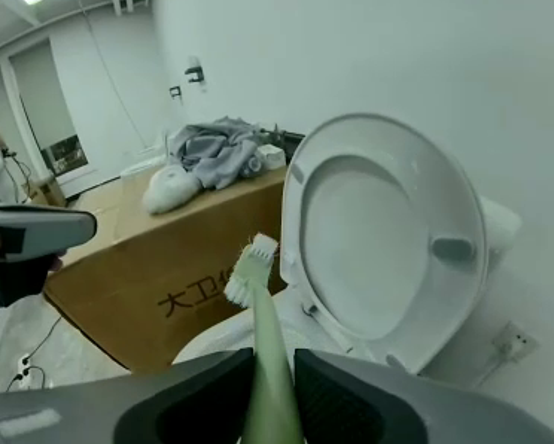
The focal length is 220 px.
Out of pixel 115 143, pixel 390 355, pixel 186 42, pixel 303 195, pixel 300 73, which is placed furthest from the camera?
pixel 115 143

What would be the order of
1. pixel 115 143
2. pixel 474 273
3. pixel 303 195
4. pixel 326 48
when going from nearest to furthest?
1. pixel 474 273
2. pixel 303 195
3. pixel 326 48
4. pixel 115 143

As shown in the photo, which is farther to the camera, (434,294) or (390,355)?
(390,355)

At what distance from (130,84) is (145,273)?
3284 mm

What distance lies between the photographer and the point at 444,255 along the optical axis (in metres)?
0.19

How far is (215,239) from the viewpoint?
517mm

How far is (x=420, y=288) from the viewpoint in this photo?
216mm

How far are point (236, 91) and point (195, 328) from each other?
101.0 centimetres

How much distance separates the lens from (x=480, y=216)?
0.511ft

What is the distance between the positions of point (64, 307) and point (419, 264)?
2.189 feet

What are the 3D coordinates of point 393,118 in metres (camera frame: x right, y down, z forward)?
(0.119, -0.107, 0.209)

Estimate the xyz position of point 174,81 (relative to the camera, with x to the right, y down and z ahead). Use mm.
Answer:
(-1086, -1542, 2133)

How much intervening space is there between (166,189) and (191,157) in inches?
6.74

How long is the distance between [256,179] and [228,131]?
0.21 metres

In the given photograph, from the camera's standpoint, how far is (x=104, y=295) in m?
0.42

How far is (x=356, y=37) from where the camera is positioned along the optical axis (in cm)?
39.6

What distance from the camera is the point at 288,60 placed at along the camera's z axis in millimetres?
605

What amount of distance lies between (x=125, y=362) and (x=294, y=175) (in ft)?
2.33

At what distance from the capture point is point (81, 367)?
0.74 metres

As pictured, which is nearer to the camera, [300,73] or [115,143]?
[300,73]

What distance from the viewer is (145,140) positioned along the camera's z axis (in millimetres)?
2877

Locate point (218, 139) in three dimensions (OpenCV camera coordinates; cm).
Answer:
(-16.1, -23.1, 60.1)

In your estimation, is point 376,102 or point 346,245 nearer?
point 346,245
